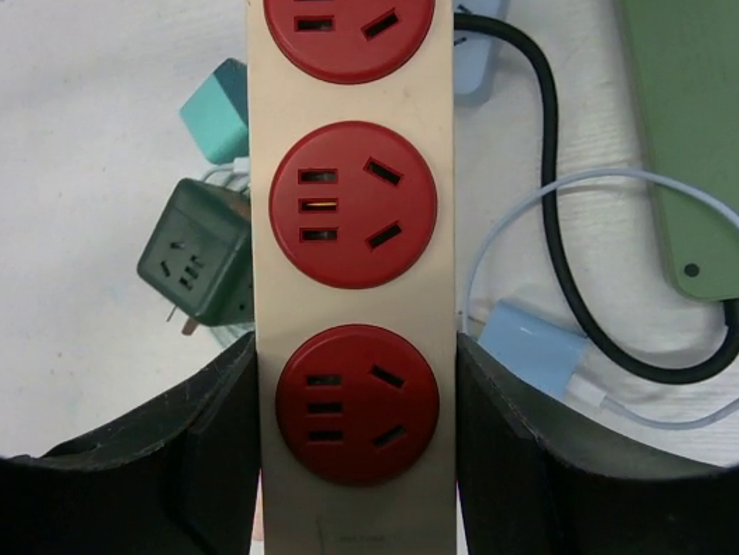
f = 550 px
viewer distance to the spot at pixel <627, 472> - 5.8 cm
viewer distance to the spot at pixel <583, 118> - 25.5 cm
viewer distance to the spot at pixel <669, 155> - 21.5 cm
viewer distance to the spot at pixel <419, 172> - 11.8 cm
